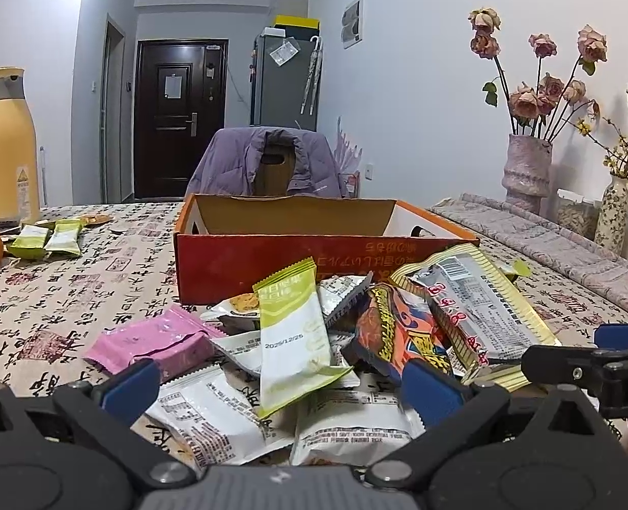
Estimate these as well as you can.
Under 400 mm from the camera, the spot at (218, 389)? yes
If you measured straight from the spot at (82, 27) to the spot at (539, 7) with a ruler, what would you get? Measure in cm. About 290.9 cm.
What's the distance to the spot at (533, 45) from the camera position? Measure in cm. 62.8 cm, roughly.
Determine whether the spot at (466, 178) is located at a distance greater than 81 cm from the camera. yes
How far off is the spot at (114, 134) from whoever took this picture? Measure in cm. Roughly 353.5 cm.
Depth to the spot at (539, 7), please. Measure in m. 0.814 m, roughly.
